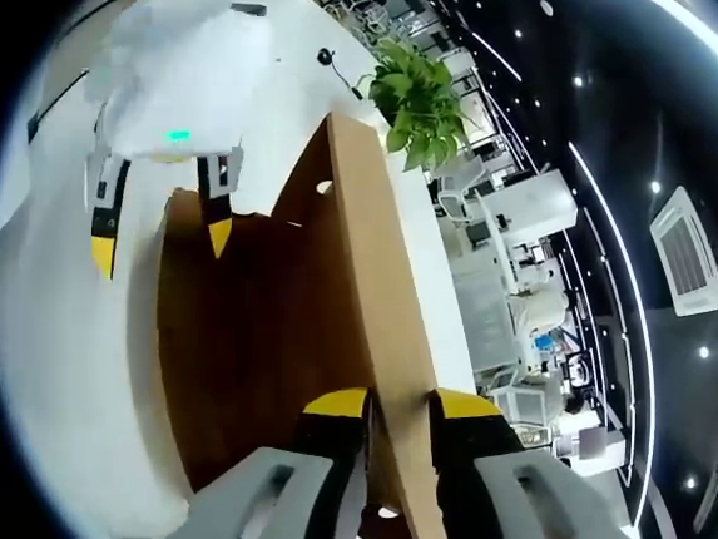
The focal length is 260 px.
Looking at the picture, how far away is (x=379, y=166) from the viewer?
157 millimetres

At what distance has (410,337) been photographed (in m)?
0.121

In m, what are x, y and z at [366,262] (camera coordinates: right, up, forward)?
(0.004, 0.003, 0.127)

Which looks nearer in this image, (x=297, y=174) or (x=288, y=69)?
(x=297, y=174)

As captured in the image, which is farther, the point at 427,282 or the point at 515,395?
the point at 515,395

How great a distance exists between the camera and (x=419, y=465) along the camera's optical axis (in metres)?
0.095

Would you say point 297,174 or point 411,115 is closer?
point 297,174

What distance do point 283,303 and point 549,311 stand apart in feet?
7.371

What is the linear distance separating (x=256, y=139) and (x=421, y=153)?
38.5cm

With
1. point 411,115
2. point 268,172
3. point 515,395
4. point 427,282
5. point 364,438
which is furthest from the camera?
point 515,395

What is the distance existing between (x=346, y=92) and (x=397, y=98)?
16.58 inches

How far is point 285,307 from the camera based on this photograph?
0.256 meters

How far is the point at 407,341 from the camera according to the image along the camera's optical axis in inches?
4.70

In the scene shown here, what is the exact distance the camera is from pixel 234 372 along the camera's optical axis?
0.263m

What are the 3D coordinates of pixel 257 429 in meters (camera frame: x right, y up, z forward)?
(-0.124, -0.183, 0.252)

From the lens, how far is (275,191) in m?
0.415

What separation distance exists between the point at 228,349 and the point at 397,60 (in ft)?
2.171

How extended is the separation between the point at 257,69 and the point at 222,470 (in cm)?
72.5

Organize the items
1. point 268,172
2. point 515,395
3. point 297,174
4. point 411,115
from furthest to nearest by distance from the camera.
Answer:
point 515,395 > point 411,115 > point 268,172 > point 297,174

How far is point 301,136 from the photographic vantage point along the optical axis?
20.37 inches

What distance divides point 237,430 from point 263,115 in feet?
1.711

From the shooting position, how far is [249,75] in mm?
426

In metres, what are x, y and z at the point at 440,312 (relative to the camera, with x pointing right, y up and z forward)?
(0.256, -0.138, 0.803)
